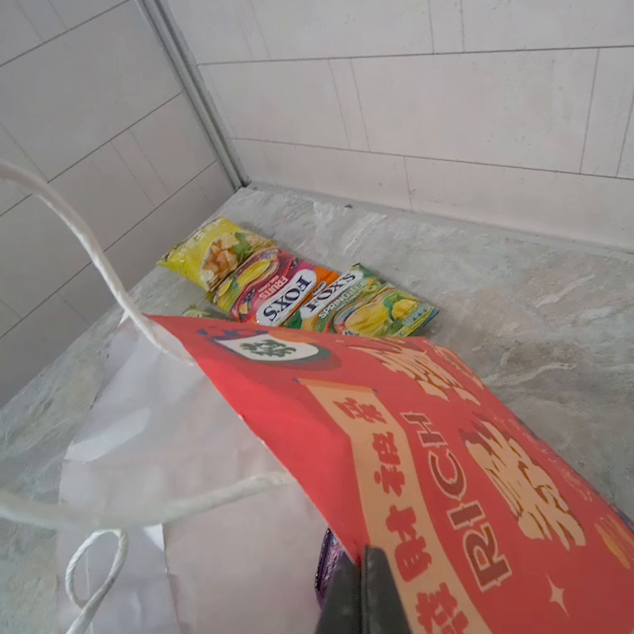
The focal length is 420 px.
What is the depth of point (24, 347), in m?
0.684
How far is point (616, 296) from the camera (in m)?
0.455
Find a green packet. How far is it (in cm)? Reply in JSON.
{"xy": [359, 306], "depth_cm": 49.8}
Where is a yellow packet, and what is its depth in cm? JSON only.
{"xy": [222, 244], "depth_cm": 63.9}
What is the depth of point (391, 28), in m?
0.494
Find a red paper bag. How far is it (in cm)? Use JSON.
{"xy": [525, 568], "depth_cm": 15.1}
